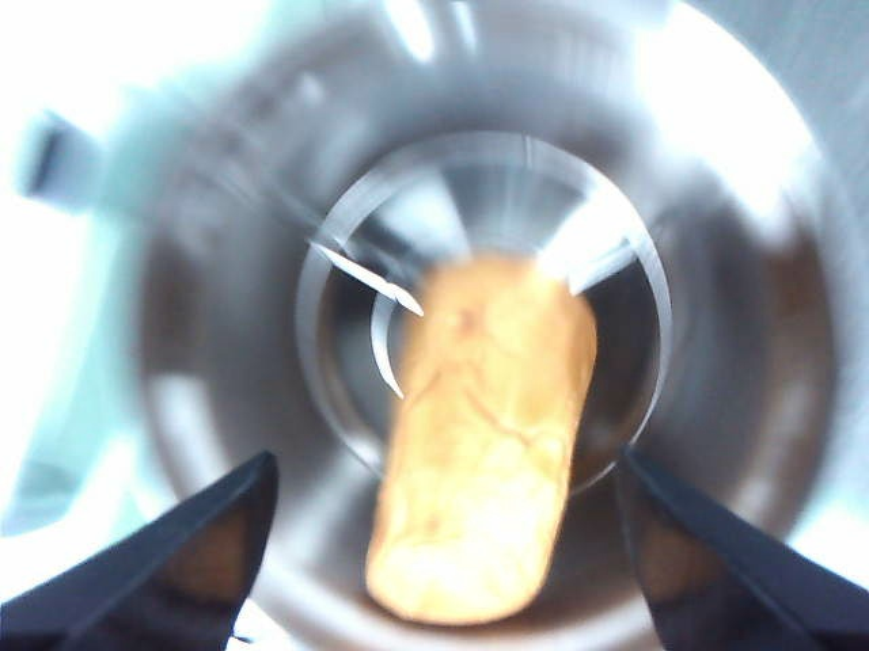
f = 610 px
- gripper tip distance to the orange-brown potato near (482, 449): 2.0 centimeters
